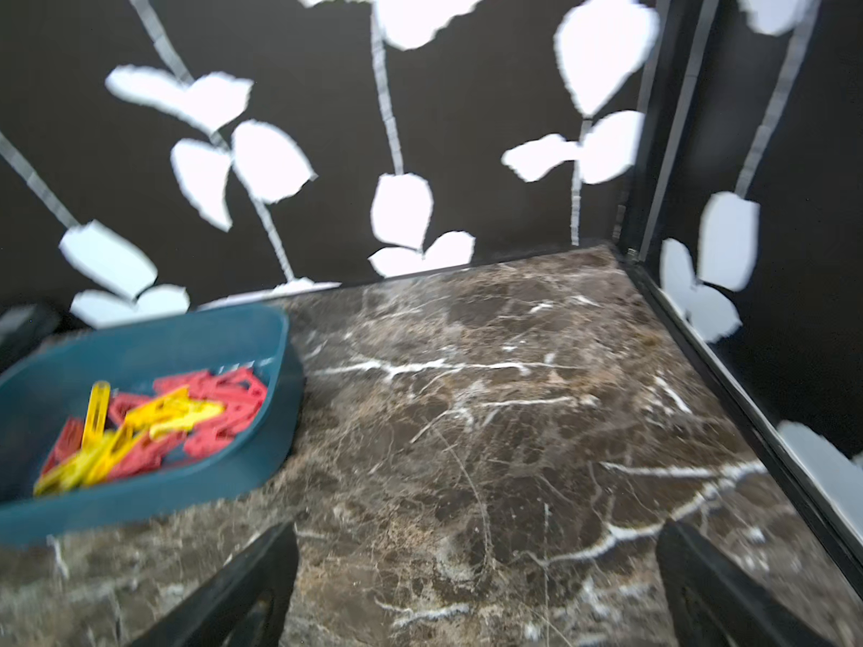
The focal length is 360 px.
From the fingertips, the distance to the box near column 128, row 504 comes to 30.9 cm.
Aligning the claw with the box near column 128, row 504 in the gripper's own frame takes 25.1 cm to the left and 13.4 cm down.
